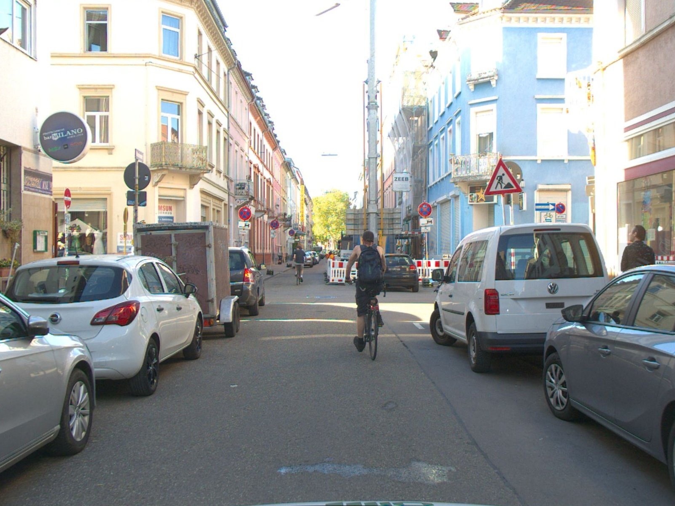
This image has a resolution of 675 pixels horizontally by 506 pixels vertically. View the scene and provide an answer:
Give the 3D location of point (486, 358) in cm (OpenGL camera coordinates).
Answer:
(186, -126, -852)

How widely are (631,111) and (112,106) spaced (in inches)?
849

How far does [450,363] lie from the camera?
30.4 feet

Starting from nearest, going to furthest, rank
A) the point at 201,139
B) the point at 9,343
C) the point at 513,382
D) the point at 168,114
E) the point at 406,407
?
the point at 9,343 < the point at 406,407 < the point at 513,382 < the point at 201,139 < the point at 168,114

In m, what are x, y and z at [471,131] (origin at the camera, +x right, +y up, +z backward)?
(5.86, 5.05, -29.73)

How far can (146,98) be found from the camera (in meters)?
28.4

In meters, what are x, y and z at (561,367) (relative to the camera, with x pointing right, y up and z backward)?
(2.12, -1.03, -6.43)

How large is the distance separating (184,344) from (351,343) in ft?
10.1

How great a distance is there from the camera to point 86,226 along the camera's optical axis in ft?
110

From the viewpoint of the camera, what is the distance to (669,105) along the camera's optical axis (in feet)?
38.8

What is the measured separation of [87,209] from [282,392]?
23662 mm

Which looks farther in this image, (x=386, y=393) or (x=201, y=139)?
(x=201, y=139)

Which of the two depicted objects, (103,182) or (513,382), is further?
(103,182)

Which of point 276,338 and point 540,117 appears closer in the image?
point 276,338

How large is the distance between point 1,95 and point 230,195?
90.3 feet

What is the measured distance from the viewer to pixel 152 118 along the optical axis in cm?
2847

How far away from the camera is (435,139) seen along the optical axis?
38.7m

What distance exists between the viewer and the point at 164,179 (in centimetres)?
2882

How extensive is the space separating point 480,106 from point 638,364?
84.8ft

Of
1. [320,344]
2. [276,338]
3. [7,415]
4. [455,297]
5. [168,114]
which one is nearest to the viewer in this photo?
[7,415]

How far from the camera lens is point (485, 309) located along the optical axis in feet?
28.0

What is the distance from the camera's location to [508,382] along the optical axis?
26.5ft

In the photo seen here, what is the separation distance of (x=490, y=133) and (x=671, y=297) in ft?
86.0
